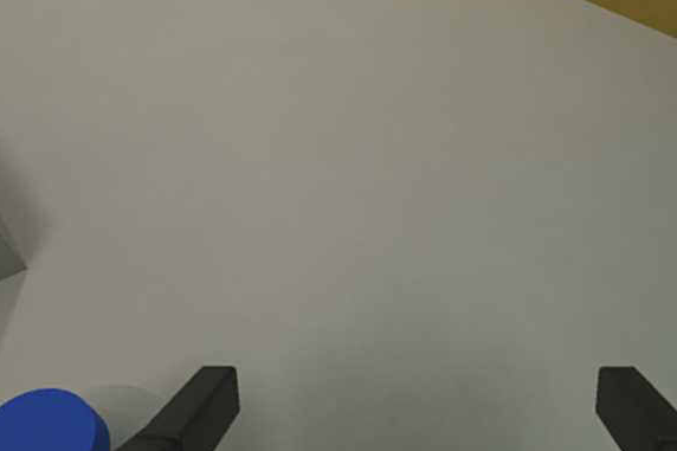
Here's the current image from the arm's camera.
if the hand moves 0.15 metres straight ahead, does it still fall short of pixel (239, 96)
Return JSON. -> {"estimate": true}
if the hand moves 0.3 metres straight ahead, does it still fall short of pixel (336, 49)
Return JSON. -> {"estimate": true}
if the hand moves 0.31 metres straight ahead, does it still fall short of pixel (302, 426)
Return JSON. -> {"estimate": false}
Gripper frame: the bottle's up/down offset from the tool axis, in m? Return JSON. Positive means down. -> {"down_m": 0.020}
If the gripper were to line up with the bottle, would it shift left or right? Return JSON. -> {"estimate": "left"}
